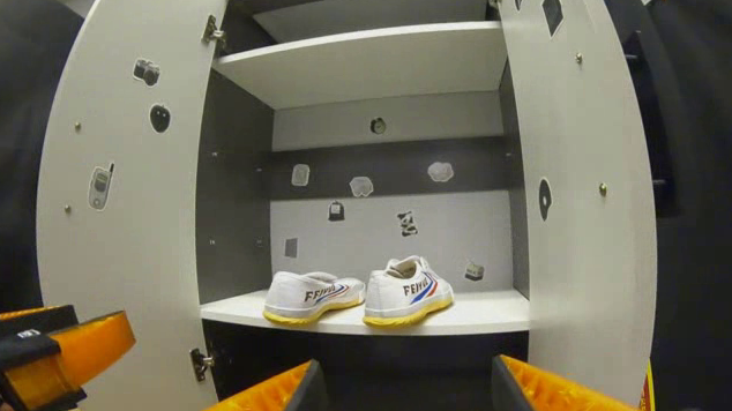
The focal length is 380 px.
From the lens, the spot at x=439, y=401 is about 525 millimetres away.
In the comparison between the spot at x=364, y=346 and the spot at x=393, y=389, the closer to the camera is the spot at x=393, y=389.
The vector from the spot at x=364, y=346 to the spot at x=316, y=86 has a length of 598 millimetres.
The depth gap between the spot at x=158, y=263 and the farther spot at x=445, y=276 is 273 millimetres.
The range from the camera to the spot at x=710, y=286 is 619 millimetres.
